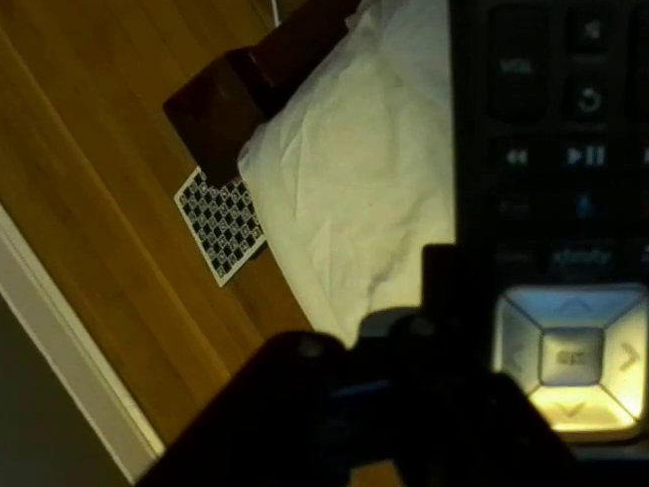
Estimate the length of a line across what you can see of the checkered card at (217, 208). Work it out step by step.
Real span ≈ 19.1 cm
Endpoints: (197, 170), (245, 261)
Apparent span = √((245 − 197)² + (261 − 170)²) = 103 px
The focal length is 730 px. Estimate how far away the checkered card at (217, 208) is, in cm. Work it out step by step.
Depth = focal length × real span ÷ apparent span = 730 × 19.1 ÷ 103 = 135.4 cm
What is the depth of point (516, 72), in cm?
13.1
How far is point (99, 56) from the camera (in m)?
1.33
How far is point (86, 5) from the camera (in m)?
1.30
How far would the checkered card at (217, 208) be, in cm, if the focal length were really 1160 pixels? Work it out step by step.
Depth = focal length × real span ÷ apparent span = 1160 × 19.1 ÷ 103 = 215.1 cm
